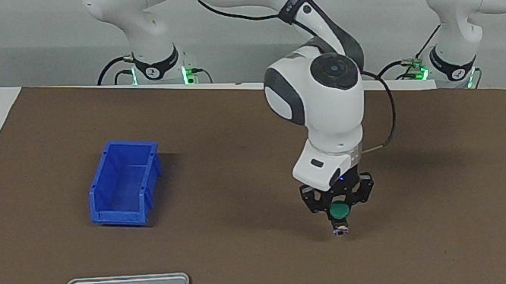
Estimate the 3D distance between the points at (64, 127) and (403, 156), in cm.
82.9
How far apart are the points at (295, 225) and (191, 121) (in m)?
0.396
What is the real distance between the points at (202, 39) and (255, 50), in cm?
21.6
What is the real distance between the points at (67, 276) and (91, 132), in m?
0.381
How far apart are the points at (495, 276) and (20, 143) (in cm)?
111.0
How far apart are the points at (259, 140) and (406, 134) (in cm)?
36.4
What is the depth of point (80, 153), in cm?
110.4
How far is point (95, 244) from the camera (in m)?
0.966
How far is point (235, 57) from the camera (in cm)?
194.2
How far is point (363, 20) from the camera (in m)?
1.813
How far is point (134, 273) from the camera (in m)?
0.927
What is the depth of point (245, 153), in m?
1.113
